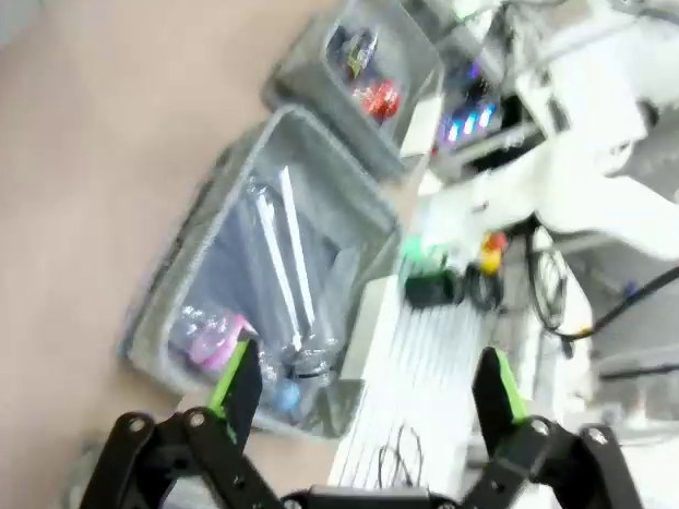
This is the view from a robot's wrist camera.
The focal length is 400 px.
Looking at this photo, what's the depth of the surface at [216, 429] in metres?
~0.087 m
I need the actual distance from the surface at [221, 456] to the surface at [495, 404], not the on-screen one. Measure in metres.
~0.084 m
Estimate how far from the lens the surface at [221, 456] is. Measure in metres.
~0.079 m
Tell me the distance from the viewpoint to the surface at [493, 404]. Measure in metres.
~0.114 m
